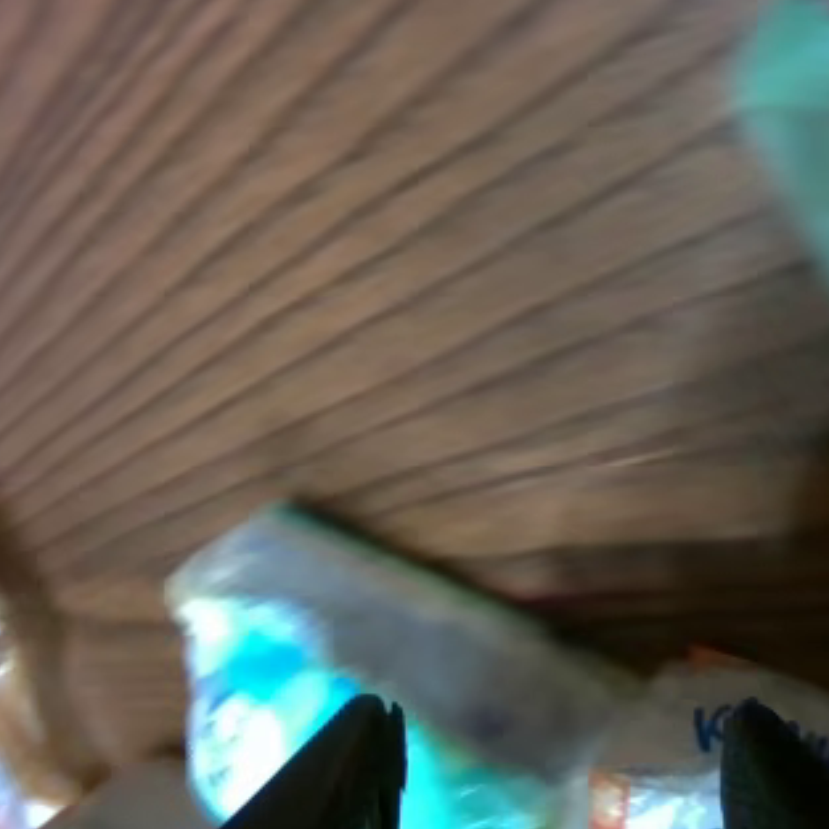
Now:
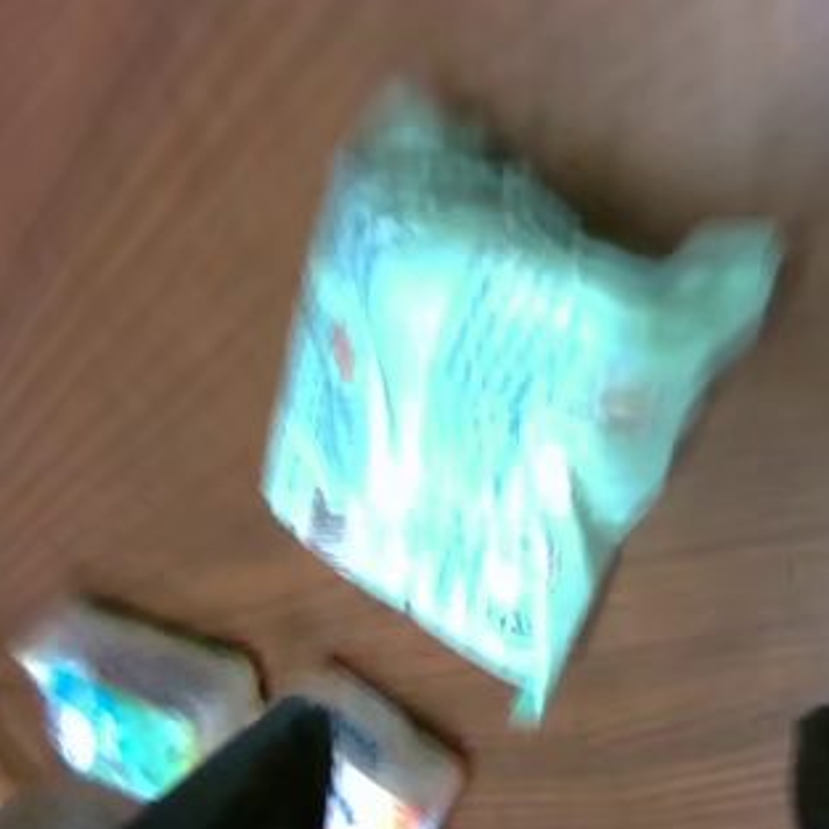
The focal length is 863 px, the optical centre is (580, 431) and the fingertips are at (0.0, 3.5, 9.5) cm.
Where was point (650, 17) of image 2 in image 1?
out of view
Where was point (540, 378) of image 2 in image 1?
out of view
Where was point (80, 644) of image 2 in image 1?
[294, 582]
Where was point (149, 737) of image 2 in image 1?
[436, 801]
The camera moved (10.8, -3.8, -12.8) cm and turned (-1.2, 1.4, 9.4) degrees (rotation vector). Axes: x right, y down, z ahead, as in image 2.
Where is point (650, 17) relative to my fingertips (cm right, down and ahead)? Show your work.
In image 1: out of view, so can't triangulate
Depth by eye ≈ 13.3 cm
Right of the camera = (x − centre x) × depth ÷ focal length = (650 − 580) × 13.3 ÷ 863 = 1.1 cm
Down from the camera = (y − centre y) × depth ÷ focal length = (17 − 431) × 13.3 ÷ 863 = -6.4 cm
From the fingertips = (right, down, depth) − fingertips = (1.1, -6.4, 13.3) − (0.0, 3.5, 9.5) = (1.1, -9.9, 3.8) cm
Between the fingers? no
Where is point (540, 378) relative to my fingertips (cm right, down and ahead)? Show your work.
In image 1: out of view, so can't triangulate
Depth by eye ≈ 13.5 cm
Right of the camera = (x − centre x) × depth ÷ focal length = (540 − 580) × 13.5 ÷ 863 = -0.6 cm
Down from the camera = (y − centre y) × depth ÷ focal length = (378 − 431) × 13.5 ÷ 863 = -0.8 cm
From the fingertips = (right, down, depth) − fingertips = (-0.6, -0.8, 13.5) − (0.0, 3.5, 9.5) = (-0.6, -4.3, 4.0) cm
Between the fingers? no
